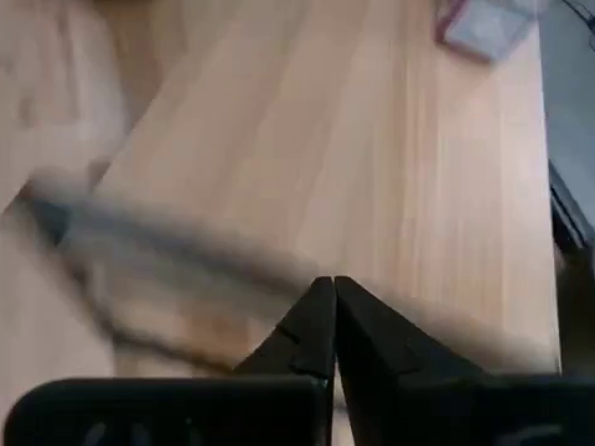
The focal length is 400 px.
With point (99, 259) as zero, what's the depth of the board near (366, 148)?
5.3 cm.
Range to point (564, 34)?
242.0 cm.
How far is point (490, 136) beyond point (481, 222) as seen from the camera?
2.9 cm.
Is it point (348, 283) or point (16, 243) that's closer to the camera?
Point (348, 283).
